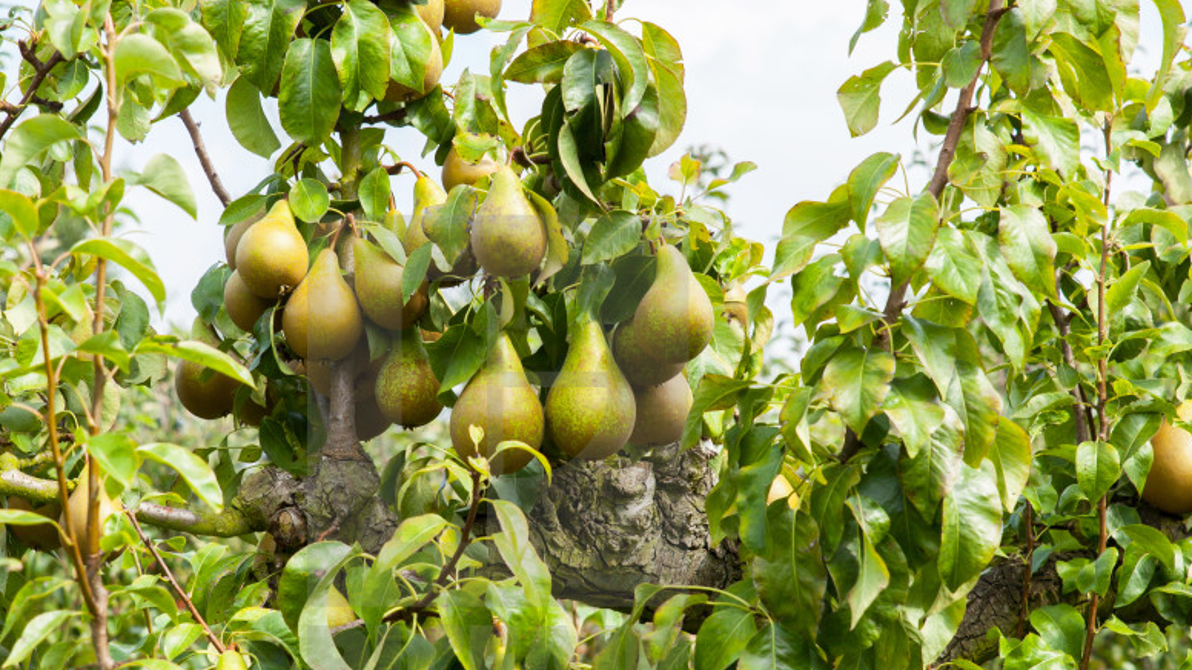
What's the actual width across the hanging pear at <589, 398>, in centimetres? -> It's about 6.7cm across.
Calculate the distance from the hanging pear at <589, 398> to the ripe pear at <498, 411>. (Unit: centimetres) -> Best guess: 7.1cm.
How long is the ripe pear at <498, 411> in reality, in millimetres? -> Maybe 102mm.
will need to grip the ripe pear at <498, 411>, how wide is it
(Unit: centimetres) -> Maybe 6.9cm.
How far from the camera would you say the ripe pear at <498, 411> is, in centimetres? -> 143.0cm.
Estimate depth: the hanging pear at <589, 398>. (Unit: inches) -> It's roughly 56.9in from the lens.
